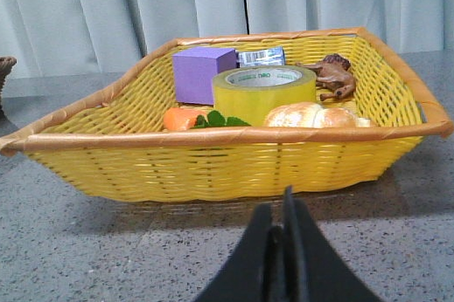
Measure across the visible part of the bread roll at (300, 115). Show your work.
Actual span ≈ 7.1 cm
Endpoints: (268, 115), (355, 115)
Apparent span = 355 - 268 = 87 px
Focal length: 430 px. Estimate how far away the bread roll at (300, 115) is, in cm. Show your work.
Depth = focal length × actual span / apparent span = 430 × 7.1 / 87 = 35.1 cm
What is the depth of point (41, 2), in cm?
75.8
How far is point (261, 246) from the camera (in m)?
0.088
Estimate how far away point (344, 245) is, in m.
0.273
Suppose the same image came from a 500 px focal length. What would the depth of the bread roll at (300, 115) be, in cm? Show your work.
Depth = focal length × actual span / apparent span = 500 × 7.1 / 87 = 40.8 cm
